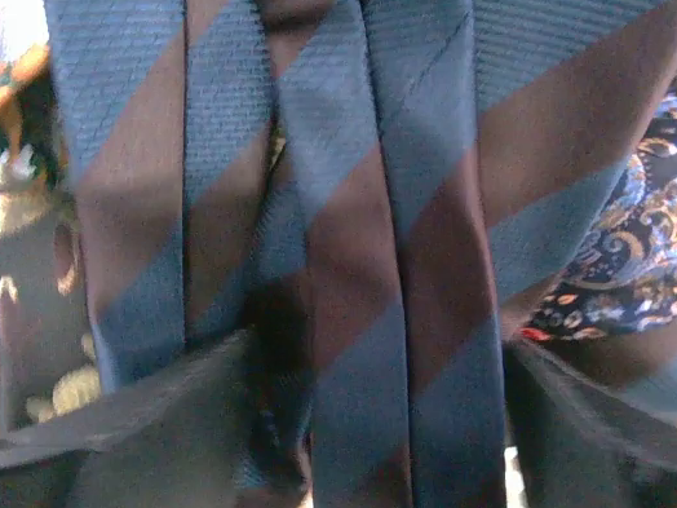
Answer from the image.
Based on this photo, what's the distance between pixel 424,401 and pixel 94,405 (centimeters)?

5.8

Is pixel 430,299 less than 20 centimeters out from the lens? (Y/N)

Y

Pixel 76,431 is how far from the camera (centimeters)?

8.3

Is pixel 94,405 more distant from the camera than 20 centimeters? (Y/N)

N

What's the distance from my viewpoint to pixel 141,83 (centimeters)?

9.5

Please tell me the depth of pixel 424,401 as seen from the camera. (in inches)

4.2

